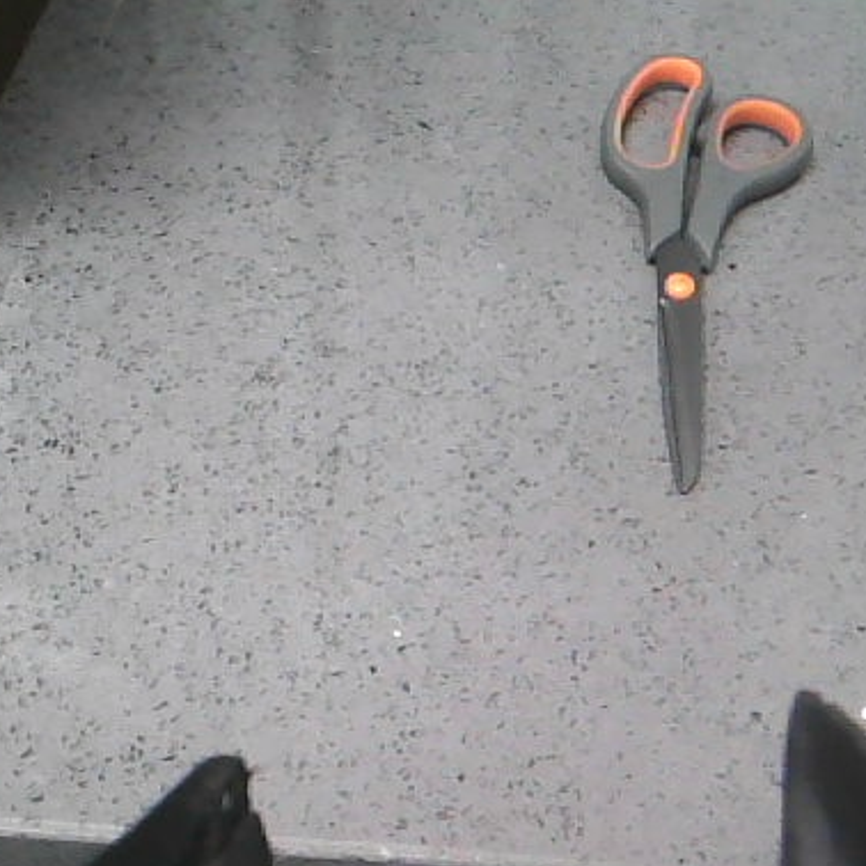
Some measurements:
fingertip-to-small grey-and-orange scissors near x=693, y=239 lateral offset - right 2.3 inches
forward distance from the gripper tips along the gripper's pointing direction to the small grey-and-orange scissors near x=693, y=239 - 12.0 inches
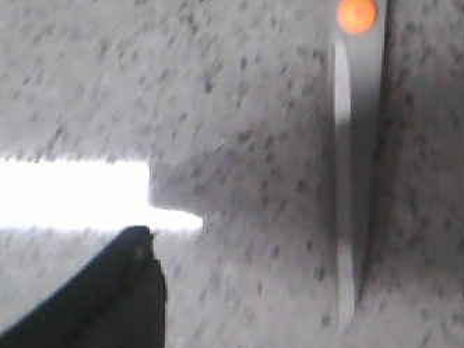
fingertip-to-scissors near x=359, y=44 lateral offset - right 0.4 inches
forward distance from the gripper tips along the gripper's pointing direction to the scissors near x=359, y=44 - 2.8 inches
